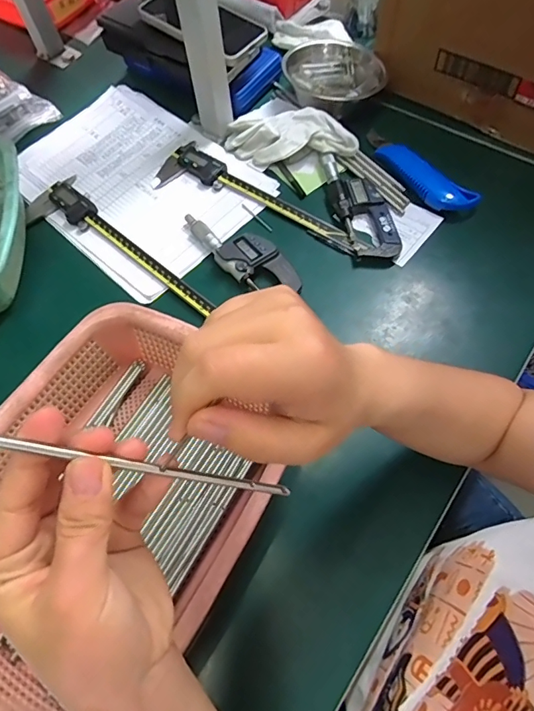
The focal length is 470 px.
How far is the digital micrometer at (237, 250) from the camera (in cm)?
50.7
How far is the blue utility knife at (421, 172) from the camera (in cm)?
54.5
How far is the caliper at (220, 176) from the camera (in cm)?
54.5
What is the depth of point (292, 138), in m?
0.540
